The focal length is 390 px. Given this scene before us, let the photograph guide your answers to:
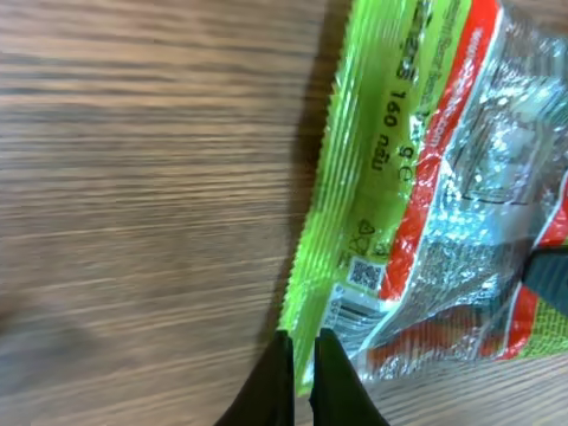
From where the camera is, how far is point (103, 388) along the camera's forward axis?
121mm

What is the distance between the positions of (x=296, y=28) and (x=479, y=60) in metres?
0.050

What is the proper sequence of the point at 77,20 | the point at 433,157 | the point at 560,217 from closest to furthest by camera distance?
1. the point at 77,20
2. the point at 433,157
3. the point at 560,217

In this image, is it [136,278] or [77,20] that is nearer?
[77,20]

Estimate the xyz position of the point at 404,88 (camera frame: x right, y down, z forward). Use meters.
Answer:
(0.031, -0.033, 0.099)

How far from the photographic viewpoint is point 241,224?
11.7 cm

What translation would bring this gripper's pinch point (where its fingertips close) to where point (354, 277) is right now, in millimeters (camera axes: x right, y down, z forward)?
(17, -14, 23)

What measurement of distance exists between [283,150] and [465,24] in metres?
0.058

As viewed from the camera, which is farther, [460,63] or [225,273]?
[225,273]

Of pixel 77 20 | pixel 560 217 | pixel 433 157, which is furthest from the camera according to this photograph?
pixel 560 217

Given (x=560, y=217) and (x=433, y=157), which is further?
(x=560, y=217)

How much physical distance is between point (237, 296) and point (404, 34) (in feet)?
0.296

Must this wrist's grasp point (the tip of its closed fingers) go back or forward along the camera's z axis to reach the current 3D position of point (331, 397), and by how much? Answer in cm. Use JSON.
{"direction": "back", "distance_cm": 3.3}

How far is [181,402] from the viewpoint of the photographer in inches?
5.23

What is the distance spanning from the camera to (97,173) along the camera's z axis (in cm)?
9.8

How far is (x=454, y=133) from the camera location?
10.7 centimetres

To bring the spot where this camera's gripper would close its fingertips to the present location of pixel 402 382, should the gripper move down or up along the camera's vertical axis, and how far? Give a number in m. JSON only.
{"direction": "down", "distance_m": 0.044}

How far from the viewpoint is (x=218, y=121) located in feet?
0.339

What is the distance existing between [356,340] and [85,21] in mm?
117

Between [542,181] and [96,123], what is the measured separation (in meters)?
0.140

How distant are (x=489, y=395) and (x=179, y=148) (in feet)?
0.692

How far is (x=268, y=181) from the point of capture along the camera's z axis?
4.51 inches

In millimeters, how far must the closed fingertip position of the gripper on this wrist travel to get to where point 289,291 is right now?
32

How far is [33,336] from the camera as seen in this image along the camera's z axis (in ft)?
0.353

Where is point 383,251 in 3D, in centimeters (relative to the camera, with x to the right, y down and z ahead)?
(3.0, 1.1, 11.3)

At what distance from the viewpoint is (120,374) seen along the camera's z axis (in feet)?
0.397

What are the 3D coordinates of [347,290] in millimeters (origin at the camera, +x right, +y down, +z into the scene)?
(20, 24, 119)
